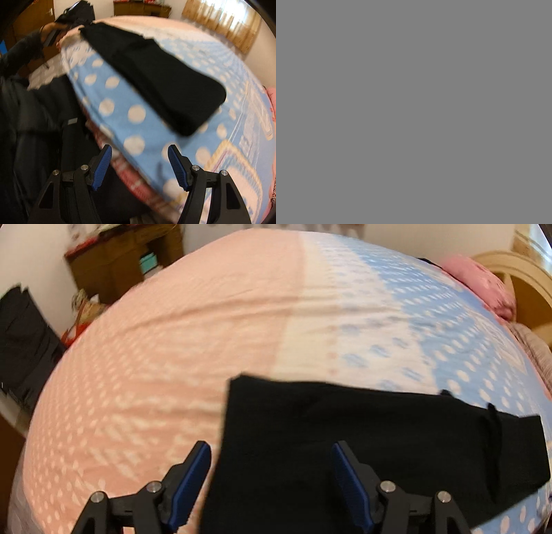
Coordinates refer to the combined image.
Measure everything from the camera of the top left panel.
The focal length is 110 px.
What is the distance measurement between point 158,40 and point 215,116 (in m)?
0.344

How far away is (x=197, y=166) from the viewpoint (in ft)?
0.233

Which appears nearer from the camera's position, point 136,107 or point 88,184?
point 88,184

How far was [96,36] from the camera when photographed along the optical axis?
0.251m

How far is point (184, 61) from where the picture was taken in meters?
0.262

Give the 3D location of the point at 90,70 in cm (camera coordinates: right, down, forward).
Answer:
(-12.0, -11.9, 22.3)

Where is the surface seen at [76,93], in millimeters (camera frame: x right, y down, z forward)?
(-139, -56, 204)

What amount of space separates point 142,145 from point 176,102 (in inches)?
3.68

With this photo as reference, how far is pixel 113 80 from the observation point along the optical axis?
0.210 metres

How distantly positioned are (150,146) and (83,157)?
122 mm

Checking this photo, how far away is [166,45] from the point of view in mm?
310

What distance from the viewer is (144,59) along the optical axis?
0.757ft

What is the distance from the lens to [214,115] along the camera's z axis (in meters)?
0.182

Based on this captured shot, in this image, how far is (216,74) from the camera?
10.44 inches

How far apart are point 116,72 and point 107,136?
0.144m

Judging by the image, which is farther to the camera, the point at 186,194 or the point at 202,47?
the point at 202,47

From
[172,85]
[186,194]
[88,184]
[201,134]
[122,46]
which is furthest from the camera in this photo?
[122,46]
